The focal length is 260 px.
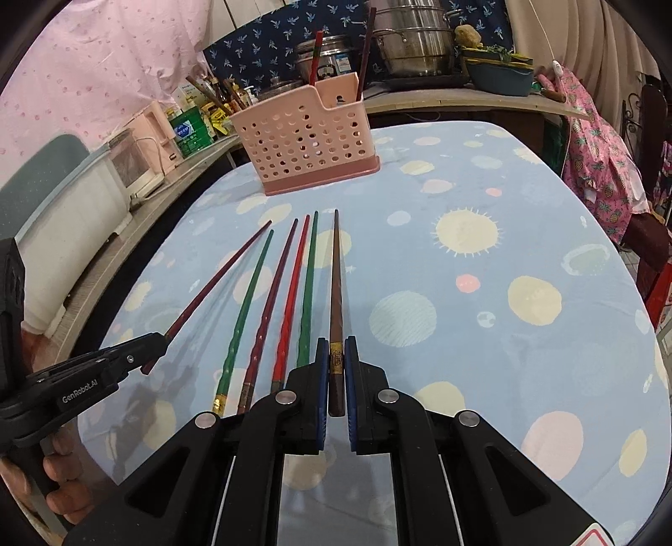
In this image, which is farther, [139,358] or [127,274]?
[127,274]

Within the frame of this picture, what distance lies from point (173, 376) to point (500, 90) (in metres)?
0.947

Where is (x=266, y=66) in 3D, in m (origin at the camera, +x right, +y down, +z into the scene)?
(-0.341, -1.043, 0.897)

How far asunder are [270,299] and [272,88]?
2.944 feet

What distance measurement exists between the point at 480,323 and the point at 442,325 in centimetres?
2.7

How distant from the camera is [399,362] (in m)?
0.160

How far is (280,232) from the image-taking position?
0.302 meters

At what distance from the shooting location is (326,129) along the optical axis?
304mm

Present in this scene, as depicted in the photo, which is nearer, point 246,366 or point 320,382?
point 320,382

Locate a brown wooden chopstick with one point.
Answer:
(336, 293)

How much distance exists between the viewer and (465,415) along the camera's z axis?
0.064 meters

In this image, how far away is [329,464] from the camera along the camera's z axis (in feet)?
0.420

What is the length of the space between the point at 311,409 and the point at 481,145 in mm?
431

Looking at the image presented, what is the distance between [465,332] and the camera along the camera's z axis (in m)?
0.159

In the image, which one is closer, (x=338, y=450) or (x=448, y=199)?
(x=338, y=450)

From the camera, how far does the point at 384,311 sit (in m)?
0.190

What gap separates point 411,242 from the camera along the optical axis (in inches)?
8.99

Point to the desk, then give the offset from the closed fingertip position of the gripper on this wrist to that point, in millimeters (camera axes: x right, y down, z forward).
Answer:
(525,356), offset (120, 12, 2)

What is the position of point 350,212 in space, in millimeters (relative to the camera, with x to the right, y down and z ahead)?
(14, -79, 287)
